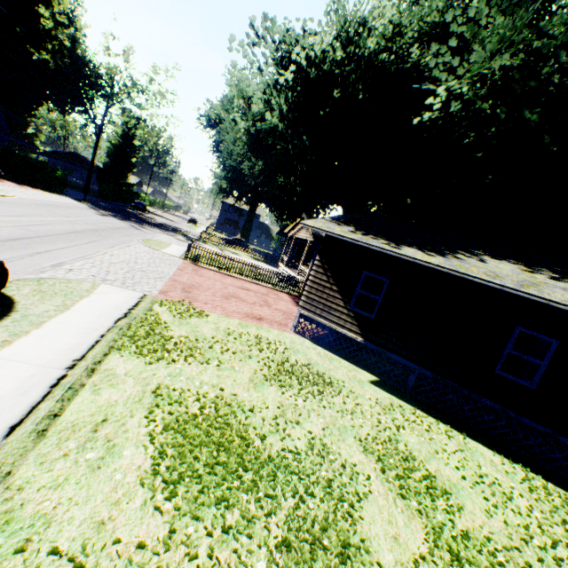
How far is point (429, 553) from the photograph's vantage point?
4.16 meters

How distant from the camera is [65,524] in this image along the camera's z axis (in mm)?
2996

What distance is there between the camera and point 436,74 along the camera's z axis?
36.6 ft

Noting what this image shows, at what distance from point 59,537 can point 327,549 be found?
309 centimetres

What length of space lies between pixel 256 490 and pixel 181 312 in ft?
22.5

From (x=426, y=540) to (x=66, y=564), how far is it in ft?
15.6

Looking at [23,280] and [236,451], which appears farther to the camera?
[23,280]

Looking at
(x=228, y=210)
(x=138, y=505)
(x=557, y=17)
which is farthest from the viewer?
(x=228, y=210)

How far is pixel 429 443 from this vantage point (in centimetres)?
730

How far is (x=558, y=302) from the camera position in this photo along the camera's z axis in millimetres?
7270

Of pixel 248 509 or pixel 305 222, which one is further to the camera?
pixel 305 222

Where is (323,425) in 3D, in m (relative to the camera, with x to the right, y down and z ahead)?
(0.89, 3.20, 6.41)

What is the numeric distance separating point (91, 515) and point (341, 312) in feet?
31.1

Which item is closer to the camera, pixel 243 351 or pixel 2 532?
pixel 2 532

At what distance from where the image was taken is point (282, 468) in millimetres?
4719

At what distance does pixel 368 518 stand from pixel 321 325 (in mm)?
7727

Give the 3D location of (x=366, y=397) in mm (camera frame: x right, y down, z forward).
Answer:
(2532, 3452, 8664)

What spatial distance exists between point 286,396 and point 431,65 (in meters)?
13.1

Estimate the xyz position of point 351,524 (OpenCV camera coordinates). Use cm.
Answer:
(100, 353, 417)

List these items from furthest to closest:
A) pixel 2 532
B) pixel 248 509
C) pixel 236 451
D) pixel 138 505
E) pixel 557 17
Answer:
pixel 557 17
pixel 236 451
pixel 248 509
pixel 138 505
pixel 2 532

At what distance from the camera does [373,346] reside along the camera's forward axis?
1065 cm

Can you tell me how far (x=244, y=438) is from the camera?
202 inches

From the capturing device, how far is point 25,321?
6.07 m
